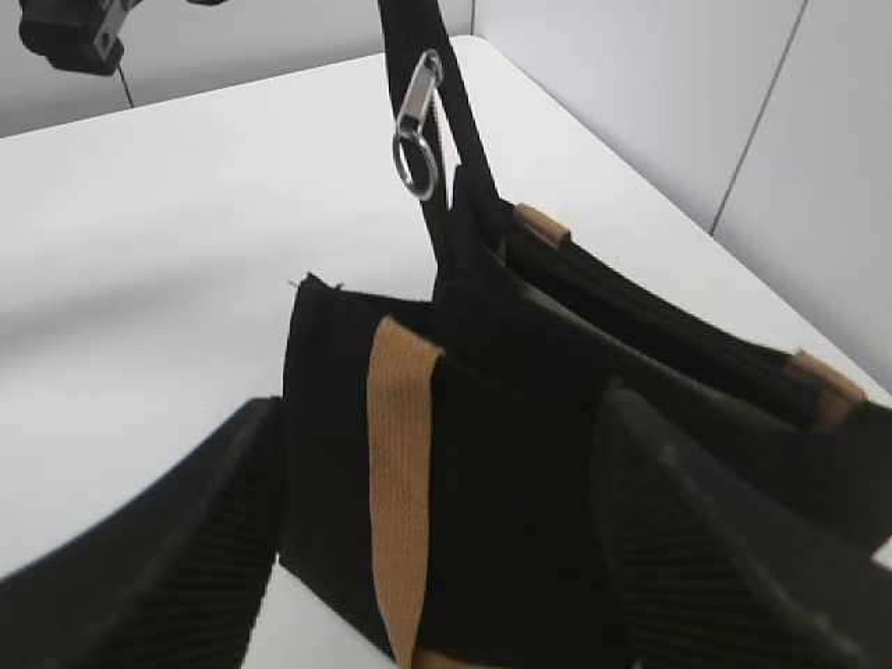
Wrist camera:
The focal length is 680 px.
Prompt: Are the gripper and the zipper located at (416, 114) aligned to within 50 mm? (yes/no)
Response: yes

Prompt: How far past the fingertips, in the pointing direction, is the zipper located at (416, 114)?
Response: about 141 mm

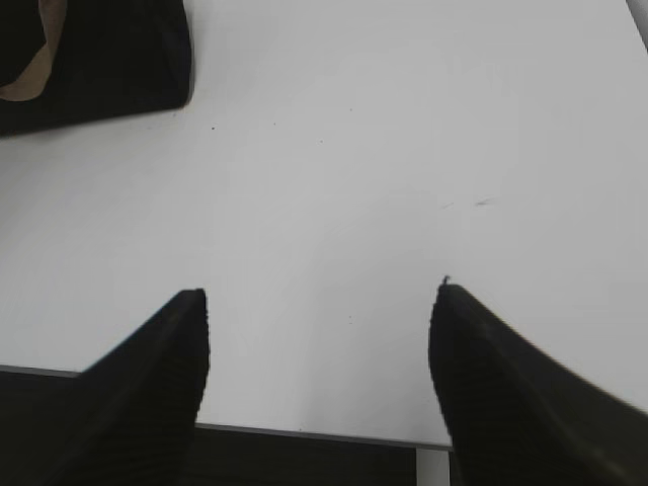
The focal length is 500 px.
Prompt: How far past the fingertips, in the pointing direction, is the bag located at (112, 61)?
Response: about 321 mm

